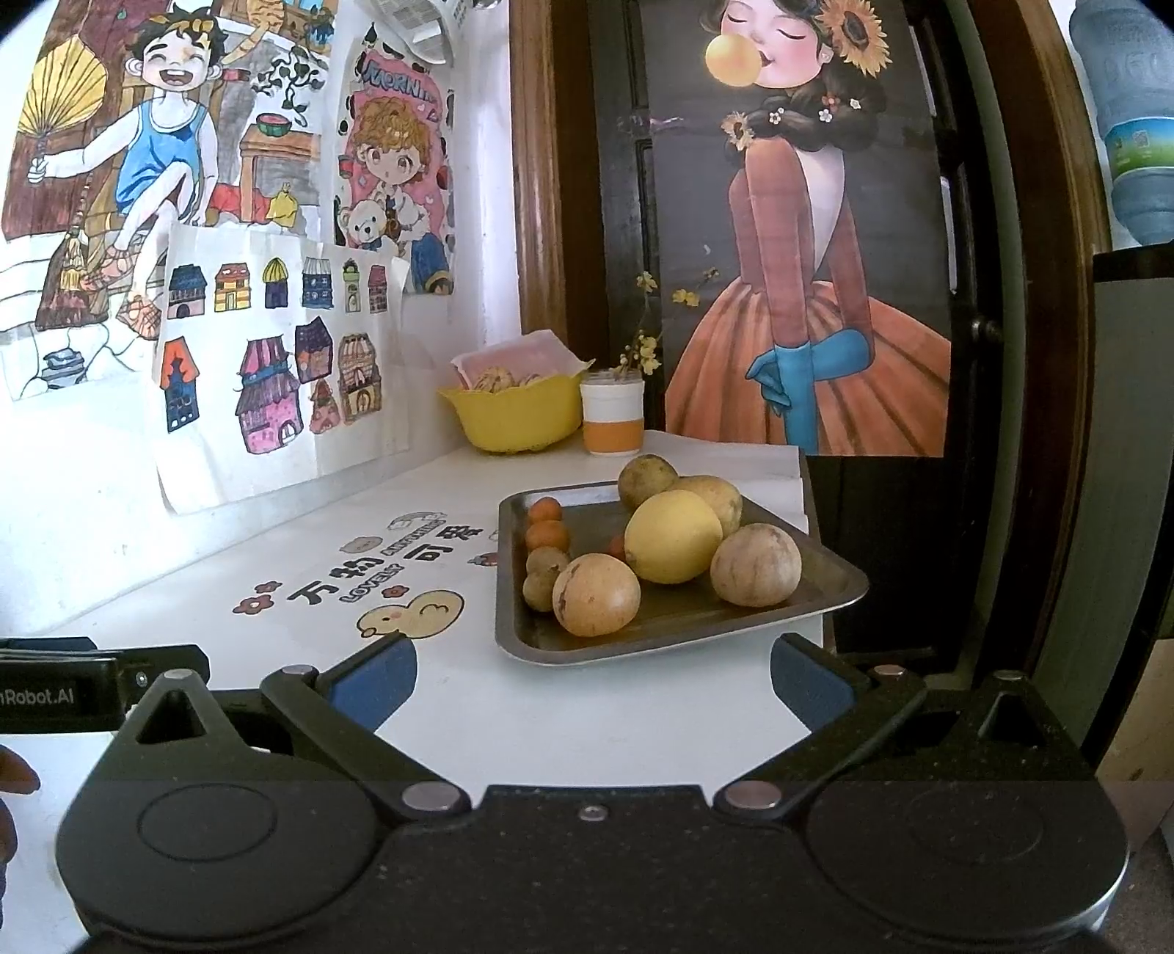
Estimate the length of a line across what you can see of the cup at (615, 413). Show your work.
Real span ≈ 7.6 cm
Edge pixels: (583, 413), (643, 413)
Apparent span = 643 - 583 = 60 px
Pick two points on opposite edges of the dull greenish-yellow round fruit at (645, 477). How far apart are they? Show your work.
Real span ≈ 4.7 cm
Edge pixels: (619, 494), (668, 462)
Apparent span = √((668 - 619)² + (494 - 462)²) = 59 px
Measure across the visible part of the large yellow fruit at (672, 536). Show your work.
Real span ≈ 6.0 cm
Edge pixels: (649, 581), (695, 494)
Apparent span = √((695 - 649)² + (581 - 494)²) = 98 px
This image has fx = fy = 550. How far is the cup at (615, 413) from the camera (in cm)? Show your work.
Depth = focal length × real span / apparent span = 550 × 7.6 / 60 = 69.7 cm
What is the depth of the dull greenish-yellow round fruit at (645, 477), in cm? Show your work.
Depth = focal length × real span / apparent span = 550 × 4.7 / 59 = 43.8 cm
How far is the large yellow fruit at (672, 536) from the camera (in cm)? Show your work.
Depth = focal length × real span / apparent span = 550 × 6.0 / 98 = 33.7 cm
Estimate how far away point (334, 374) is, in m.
0.54
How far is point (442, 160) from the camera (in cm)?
68.6
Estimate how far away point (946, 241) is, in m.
0.83
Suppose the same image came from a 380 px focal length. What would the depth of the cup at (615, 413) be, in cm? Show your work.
Depth = focal length × real span / apparent span = 380 × 7.6 / 60 = 48.1 cm
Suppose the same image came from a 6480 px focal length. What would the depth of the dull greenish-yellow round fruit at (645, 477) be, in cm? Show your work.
Depth = focal length × real span / apparent span = 6480 × 4.7 / 59 = 516.2 cm
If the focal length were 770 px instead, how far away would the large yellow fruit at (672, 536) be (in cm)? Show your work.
Depth = focal length × real span / apparent span = 770 × 6.0 / 98 = 47.1 cm
